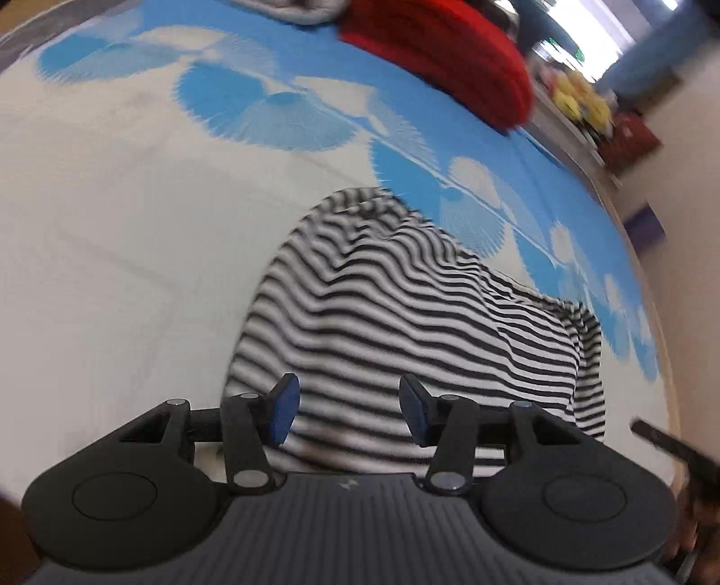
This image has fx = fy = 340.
Compute the depth of point (114, 353) in camera coordinates.
Answer:
~18.6 centimetres
Which is at a greater distance from the camera, the red folded cloth at (450, 59) or the bed cover at (112, 224)?
Answer:
the red folded cloth
Tell me how far into the scene point (446, 62) sits, measured from the camera.
Answer:
~65.8 centimetres
Depth ordering question: point (210, 141) in front of point (305, 166) relative to the camera? (yes/no)
Answer:
yes
Less than 18 centimetres between the lens and point (208, 213)? (yes/no)
Answer:
no
Guess how far point (222, 151) is from the lens.
Answer:
~30.2 centimetres
how far between the red folded cloth at (450, 59) and point (208, 213)
Answer:
~73.6 centimetres
